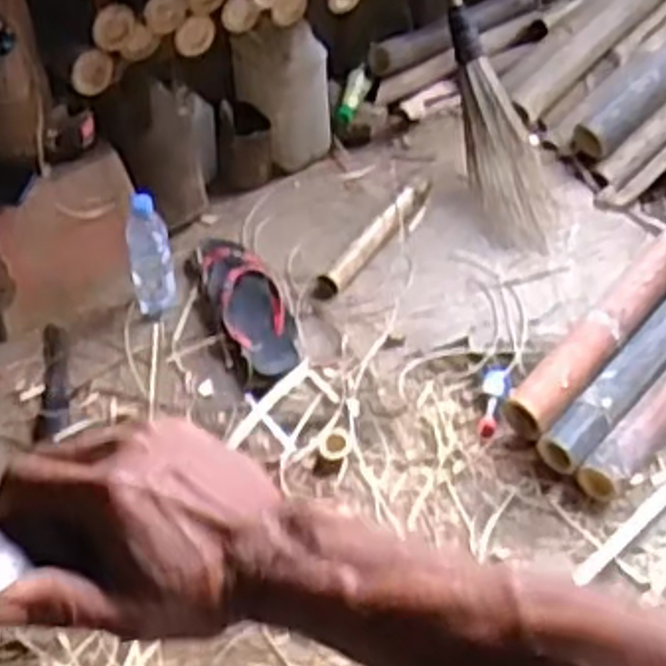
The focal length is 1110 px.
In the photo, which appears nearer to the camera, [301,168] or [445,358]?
[445,358]

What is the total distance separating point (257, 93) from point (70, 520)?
160.0 cm

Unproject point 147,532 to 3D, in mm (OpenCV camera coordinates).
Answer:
(-74, 79, 441)

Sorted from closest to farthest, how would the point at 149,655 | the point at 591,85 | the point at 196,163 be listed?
the point at 149,655 < the point at 196,163 < the point at 591,85

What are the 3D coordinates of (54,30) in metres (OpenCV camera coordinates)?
(-0.413, -0.448, 1.612)

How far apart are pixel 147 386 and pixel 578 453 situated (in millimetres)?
668

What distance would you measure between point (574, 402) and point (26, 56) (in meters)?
0.949

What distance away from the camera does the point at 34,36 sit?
5.251ft

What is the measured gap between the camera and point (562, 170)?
204.0cm

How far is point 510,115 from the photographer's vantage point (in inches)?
76.29

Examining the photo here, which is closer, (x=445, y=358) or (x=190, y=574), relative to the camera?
(x=190, y=574)

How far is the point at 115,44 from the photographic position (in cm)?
165.1

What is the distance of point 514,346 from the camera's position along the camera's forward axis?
180.2cm

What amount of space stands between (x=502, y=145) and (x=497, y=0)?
0.577 m

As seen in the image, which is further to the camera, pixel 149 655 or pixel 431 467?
pixel 431 467

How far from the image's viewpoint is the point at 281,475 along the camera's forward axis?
1.679 metres

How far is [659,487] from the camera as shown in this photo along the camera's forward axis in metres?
1.637

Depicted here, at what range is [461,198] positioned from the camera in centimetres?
196.8

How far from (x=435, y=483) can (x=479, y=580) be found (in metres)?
1.227

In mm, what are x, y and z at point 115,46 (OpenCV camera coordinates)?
(-329, -433, 1648)

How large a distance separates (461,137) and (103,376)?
0.799 metres

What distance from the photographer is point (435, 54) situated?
2.054 metres

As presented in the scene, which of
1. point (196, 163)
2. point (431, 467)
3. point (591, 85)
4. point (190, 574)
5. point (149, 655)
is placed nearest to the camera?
point (190, 574)
